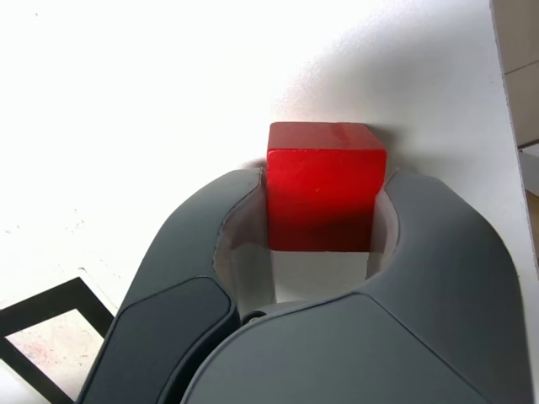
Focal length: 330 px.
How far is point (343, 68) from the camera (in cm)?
13.5
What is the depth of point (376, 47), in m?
0.131
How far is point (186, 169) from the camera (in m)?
0.157
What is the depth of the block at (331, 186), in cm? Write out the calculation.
Physical span ≈ 3.8 cm
Edge pixels: (267, 186), (381, 186)
Apparent span = 381 - 267 = 114 px
Distance from the camera = focal length × physical span / apparent span = 330 × 3.8 / 114 = 11.0 cm
